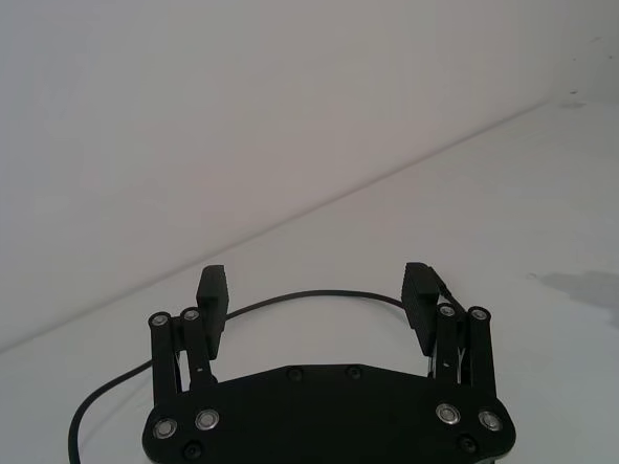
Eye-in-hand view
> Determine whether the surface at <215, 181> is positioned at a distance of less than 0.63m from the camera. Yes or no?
yes
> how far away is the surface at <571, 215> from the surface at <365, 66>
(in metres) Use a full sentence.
The distance of the surface at <365, 66> from the surface at <571, 215> is about 0.285m.
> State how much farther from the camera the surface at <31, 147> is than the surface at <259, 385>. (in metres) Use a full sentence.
From the viewpoint, the surface at <31, 147> is farther than the surface at <259, 385> by approximately 0.230m.
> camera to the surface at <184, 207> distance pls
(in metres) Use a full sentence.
The distance between the camera and the surface at <184, 207> comes out to 0.436m.
